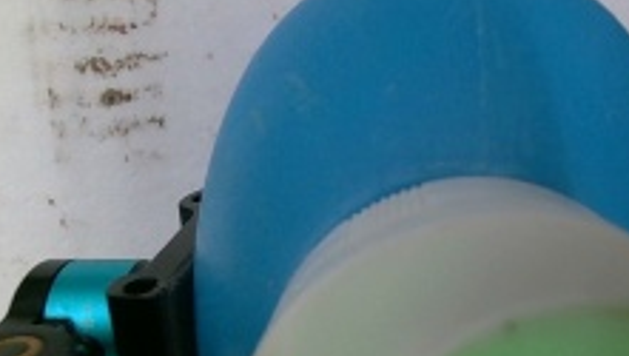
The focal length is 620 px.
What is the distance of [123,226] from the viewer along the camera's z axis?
0.24 meters

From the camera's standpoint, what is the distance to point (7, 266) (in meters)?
0.24

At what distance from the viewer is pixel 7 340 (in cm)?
8.1

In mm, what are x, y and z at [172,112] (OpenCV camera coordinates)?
(-48, -23, 227)

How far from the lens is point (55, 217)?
238 millimetres

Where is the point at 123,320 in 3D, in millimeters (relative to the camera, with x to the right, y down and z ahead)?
(-24, 18, 83)

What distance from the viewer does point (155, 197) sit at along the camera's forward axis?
23.3 cm

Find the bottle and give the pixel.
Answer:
[448, 121]

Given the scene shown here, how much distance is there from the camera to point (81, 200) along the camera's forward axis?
23.6 cm

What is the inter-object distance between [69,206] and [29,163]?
0.065 feet

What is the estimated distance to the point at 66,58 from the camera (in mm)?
228

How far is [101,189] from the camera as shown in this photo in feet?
0.77
